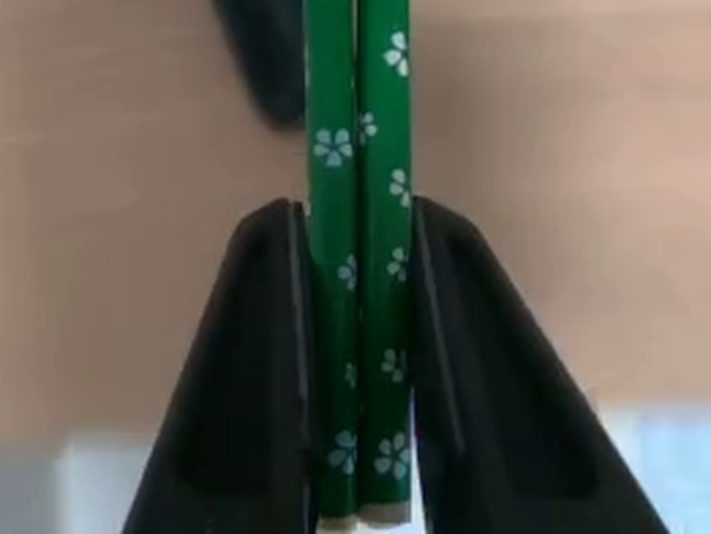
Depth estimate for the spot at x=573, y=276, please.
Its depth is about 197 millimeters.

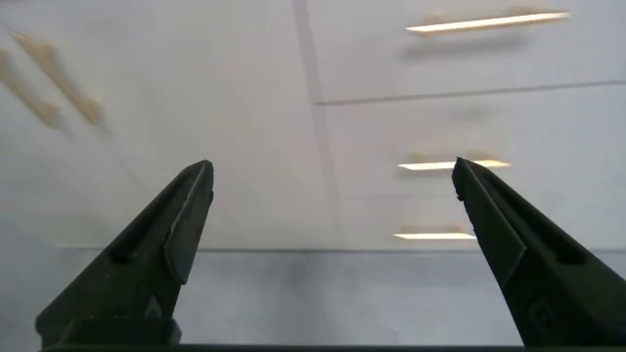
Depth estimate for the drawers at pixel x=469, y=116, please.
Its depth is about 458 millimeters.

